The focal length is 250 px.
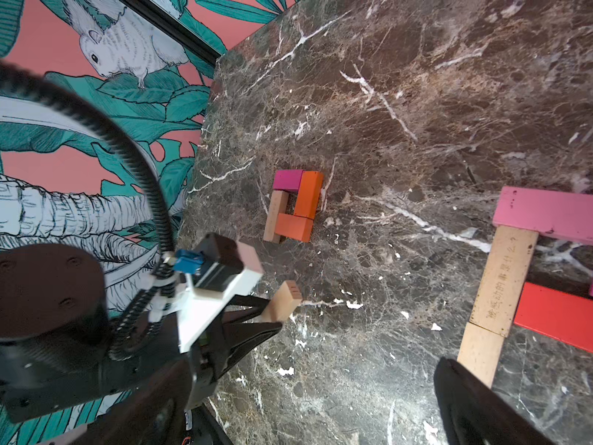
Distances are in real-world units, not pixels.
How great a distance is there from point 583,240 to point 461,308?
0.091 metres

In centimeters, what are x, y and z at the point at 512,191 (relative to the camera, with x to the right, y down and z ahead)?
(16.7, -2.2, 18.4)

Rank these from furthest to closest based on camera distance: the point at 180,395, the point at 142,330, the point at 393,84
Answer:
the point at 393,84 → the point at 142,330 → the point at 180,395

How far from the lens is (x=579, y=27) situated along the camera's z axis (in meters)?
0.186

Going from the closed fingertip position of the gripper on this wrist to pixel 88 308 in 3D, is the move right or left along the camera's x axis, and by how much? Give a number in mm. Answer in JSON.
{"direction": "left", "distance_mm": 123}

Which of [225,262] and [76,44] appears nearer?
[225,262]

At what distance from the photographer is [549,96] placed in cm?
19.1

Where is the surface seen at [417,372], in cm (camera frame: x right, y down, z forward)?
(11.1, 12.8, 21.9)

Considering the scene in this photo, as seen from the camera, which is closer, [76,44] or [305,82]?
[305,82]

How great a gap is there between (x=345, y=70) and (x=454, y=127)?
18.5cm

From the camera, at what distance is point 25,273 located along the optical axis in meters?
0.148

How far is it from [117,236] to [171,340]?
1.756ft

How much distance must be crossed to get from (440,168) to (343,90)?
18.2 centimetres

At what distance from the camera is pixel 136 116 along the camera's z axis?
0.640 m

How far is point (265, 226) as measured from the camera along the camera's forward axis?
39.4cm

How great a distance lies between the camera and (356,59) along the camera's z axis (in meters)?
0.345

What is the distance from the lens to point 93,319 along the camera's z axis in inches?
5.98

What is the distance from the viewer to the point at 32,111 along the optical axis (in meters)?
0.524

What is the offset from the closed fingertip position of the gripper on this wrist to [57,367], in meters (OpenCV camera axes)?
(-0.144, 0.025, 0.056)

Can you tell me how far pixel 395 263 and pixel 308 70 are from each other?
32.9 centimetres

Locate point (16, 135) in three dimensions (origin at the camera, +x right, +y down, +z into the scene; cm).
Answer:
(-53.5, -15.5, 51.2)

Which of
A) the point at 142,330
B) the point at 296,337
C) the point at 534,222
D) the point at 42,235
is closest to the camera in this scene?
the point at 534,222

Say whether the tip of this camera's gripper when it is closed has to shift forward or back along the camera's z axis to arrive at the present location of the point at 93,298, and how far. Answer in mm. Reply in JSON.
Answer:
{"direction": "forward", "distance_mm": 58}

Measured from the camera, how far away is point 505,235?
7.16 inches

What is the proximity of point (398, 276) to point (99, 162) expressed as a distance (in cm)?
67.9

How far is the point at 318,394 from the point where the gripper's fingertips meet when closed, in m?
0.236
